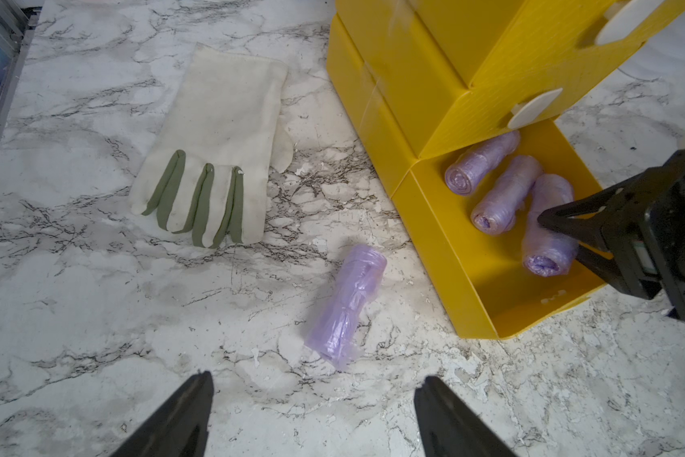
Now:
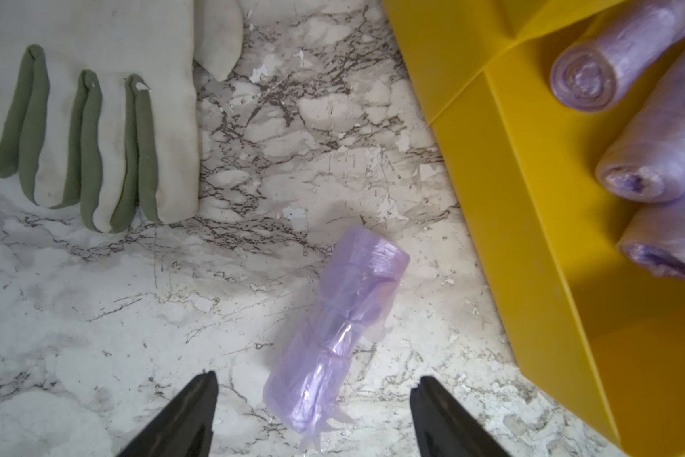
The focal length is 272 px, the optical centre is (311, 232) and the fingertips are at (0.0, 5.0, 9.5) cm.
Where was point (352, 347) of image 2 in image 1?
[359, 310]
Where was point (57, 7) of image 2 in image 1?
[195, 134]
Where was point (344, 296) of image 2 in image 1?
[353, 277]
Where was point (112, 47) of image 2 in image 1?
[225, 154]
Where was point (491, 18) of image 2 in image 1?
[407, 149]
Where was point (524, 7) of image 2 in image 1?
[418, 145]
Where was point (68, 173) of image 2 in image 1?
[189, 213]
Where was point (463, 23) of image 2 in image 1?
[399, 152]
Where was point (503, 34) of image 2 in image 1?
[413, 156]
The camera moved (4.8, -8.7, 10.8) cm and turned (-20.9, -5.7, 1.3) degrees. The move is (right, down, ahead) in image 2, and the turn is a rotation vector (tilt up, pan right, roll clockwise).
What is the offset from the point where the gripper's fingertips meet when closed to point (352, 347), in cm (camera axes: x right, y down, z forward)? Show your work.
In image 1: (359, 310)
Lens distortion: small
Corrected for the turn = (359, 310) rotated by (20.9, 5.7, -1.3) degrees = (386, 208)
Shift in y = 208 - 347 = -139 px
Pixels from centre = 208 - 232 = -24 px
Depth = (focal length * move down - pixels from centre * move ahead) / shift = (272 * (-8.7) - (-24) * 10.8) / (-139) = (-2366.4 - (-259.2)) / (-139) = -2107.2 / (-139) = 15.2 cm
Right of the camera: about 2.3 cm
Down from the camera: about 6.0 cm
From the fingertips = (right, down, depth) - fingertips = (2.3, 6.0, 15.2) - (0.0, 5.0, 9.5) = (2.3, 1.0, 5.7) cm
Between the fingers? no
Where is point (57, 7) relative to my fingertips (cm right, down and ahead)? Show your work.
In image 1: (195, 134)
Lens distortion: small
Corrected for the turn = (195, 134) rotated by (20.9, 5.7, -1.3) degrees = (200, 9)
Shift in x = 200 - 57 = 143 px
Pixels from centre = 200 - 311 = -111 px
Depth = (focal length * move right - pixels from centre * move ahead) / shift = (272 * 4.8 - (-111) * 10.8) / 143 = (1305.6 - (-1198.8)) / 143 = 2504.4 / 143 = 17.5 cm
Right of the camera: about -16.3 cm
Down from the camera: about -13.6 cm
From the fingertips = (right, down, depth) - fingertips = (-16.3, -13.6, 17.5) - (0.0, 5.0, 9.5) = (-16.3, -18.6, 8.0) cm
Between the fingers? no
